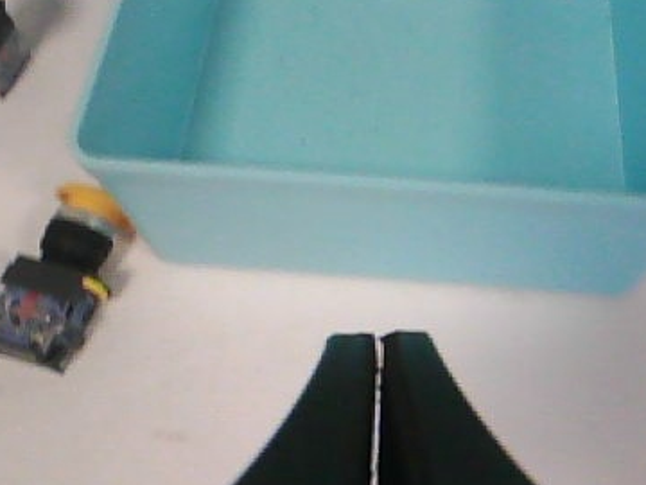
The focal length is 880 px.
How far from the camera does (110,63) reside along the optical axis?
353mm

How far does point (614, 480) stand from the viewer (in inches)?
14.30

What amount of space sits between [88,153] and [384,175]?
0.149 m

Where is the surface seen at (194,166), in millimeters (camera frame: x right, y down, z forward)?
(-46, -28, 322)

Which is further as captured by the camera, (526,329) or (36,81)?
(36,81)

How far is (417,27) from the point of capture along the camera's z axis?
47.1 cm

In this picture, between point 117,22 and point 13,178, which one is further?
point 13,178

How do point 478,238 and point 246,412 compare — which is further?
point 246,412

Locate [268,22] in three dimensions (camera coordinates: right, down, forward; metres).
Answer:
(-0.030, -0.120, 0.478)

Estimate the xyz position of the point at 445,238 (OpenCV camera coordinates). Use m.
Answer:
(0.050, -0.002, 0.354)

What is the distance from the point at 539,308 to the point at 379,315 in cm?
7.3

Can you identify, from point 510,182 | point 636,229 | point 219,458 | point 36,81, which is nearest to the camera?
point 636,229

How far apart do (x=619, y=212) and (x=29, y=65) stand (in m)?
0.328

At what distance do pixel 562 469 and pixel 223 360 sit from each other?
15.3 cm

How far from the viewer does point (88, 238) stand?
0.398m

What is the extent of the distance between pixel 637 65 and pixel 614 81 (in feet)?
0.108

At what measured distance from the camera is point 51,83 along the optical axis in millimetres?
478

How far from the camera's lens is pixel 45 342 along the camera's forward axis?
37.7 centimetres

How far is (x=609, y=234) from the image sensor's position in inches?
13.07

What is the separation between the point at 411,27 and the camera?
18.55 inches

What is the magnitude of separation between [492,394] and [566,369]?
0.035 m

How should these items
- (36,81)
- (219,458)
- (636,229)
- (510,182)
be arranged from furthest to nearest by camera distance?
(36,81), (510,182), (219,458), (636,229)

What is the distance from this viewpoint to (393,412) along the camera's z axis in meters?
0.095
